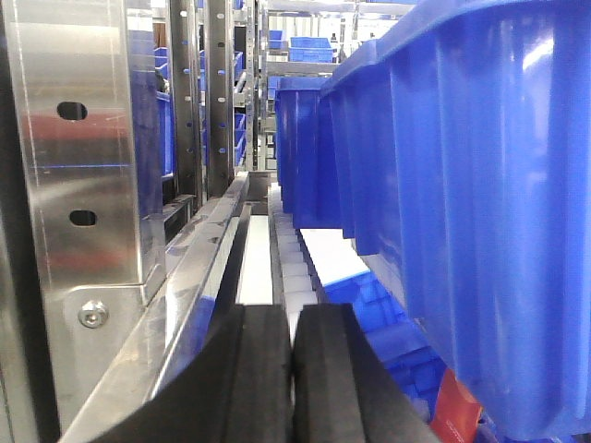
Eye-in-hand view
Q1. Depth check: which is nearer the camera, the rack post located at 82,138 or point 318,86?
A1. the rack post located at 82,138

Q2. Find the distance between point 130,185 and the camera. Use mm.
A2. 220mm

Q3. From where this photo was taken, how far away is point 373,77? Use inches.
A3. 11.5in

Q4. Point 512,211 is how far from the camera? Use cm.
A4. 16.1cm

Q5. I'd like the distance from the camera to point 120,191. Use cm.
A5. 21.8cm

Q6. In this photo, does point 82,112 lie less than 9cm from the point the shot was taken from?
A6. no

